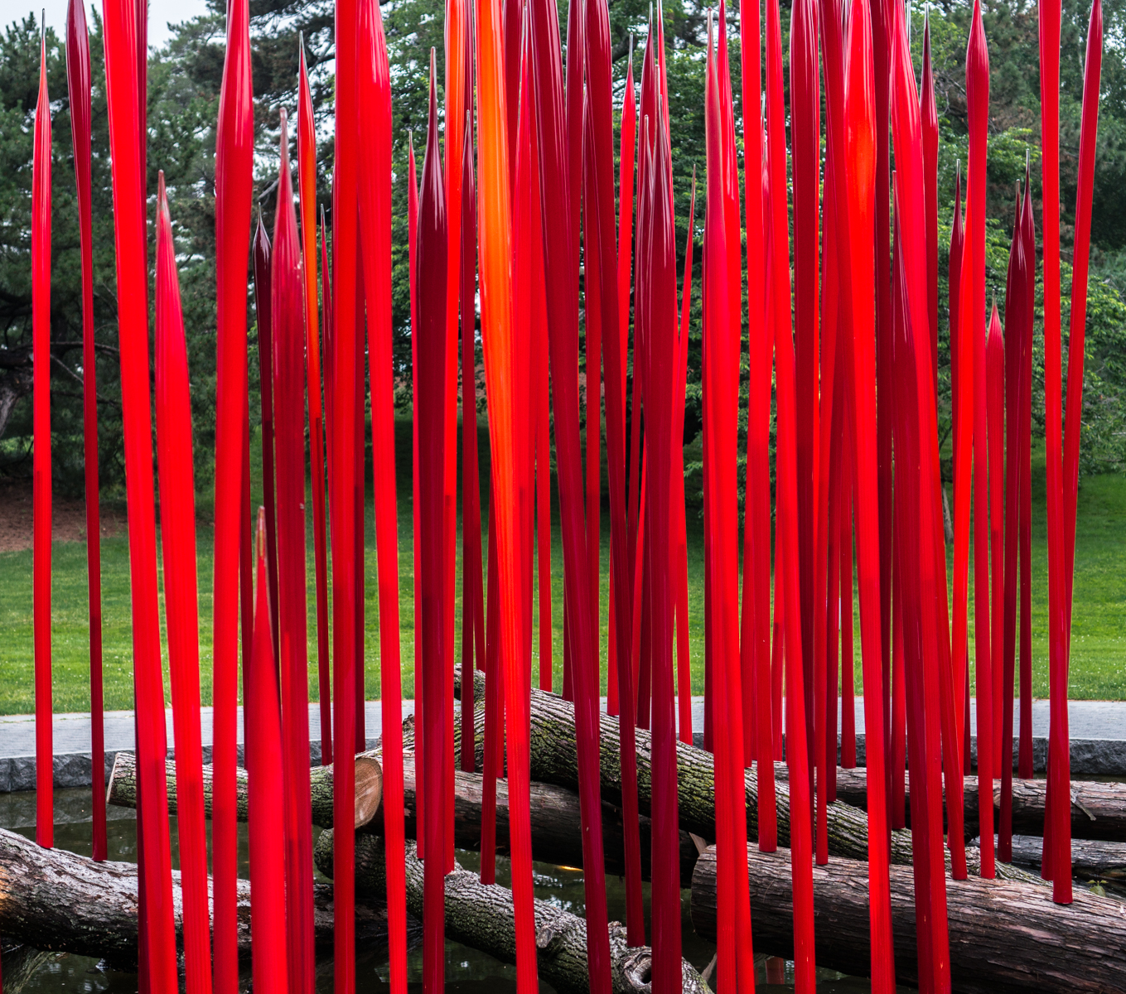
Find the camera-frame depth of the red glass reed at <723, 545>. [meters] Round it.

Maybe 4.32 meters.

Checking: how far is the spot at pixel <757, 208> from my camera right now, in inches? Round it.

183 inches.

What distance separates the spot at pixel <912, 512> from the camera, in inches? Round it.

Estimated at 175 inches.

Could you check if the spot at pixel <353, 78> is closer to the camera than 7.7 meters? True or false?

True.

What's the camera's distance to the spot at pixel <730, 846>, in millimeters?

It's roughly 4353 millimeters from the lens.

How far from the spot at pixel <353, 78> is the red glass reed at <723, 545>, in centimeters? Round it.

I'd say 155 centimeters.

